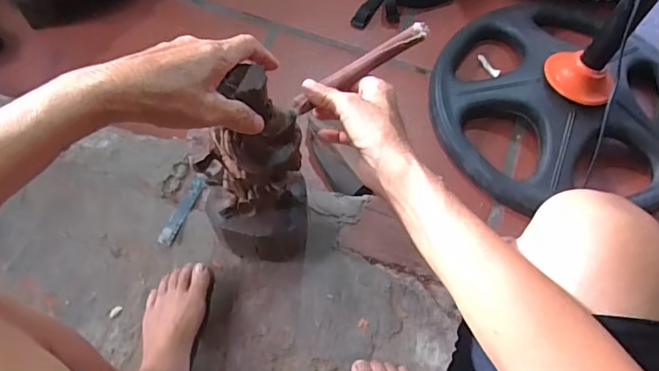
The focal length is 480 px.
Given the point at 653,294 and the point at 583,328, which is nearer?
the point at 583,328

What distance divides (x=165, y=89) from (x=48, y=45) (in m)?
0.78

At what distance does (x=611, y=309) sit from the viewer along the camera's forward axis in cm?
33.9

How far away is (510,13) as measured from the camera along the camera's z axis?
900mm

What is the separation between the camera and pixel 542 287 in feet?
1.04

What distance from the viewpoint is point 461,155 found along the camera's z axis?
0.82 m

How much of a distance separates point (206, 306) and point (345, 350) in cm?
19.6

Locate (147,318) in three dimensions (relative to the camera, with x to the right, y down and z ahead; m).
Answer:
(-0.243, 0.177, 0.645)

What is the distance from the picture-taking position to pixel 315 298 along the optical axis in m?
0.67

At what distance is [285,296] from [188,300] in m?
0.13

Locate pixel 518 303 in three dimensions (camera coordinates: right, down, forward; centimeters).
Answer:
(12.3, 7.7, 31.6)

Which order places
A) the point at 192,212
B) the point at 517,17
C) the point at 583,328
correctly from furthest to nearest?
the point at 517,17
the point at 192,212
the point at 583,328

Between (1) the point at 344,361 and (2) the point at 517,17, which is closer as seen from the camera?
(1) the point at 344,361

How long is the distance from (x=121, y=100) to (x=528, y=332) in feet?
0.95

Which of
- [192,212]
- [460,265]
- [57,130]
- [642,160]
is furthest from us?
[642,160]

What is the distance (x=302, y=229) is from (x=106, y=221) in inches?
11.25

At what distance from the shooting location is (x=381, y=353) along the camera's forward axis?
643 mm

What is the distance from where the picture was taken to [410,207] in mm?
370

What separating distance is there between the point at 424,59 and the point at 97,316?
0.70m

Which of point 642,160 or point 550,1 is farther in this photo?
point 550,1

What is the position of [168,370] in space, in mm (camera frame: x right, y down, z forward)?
(-192, 221, 579)

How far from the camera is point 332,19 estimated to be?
0.97 m

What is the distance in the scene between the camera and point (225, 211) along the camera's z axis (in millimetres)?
577
